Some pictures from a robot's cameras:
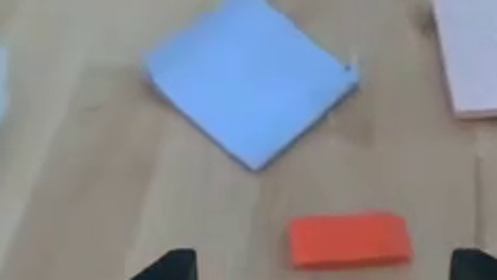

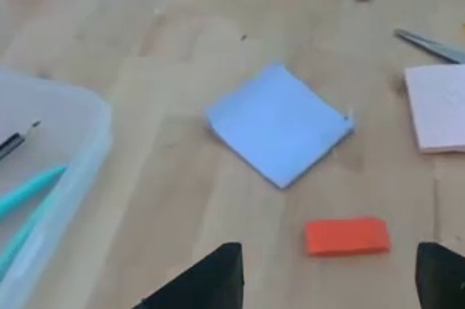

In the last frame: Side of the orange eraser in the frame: right.
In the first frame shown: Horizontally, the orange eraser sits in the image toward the right.
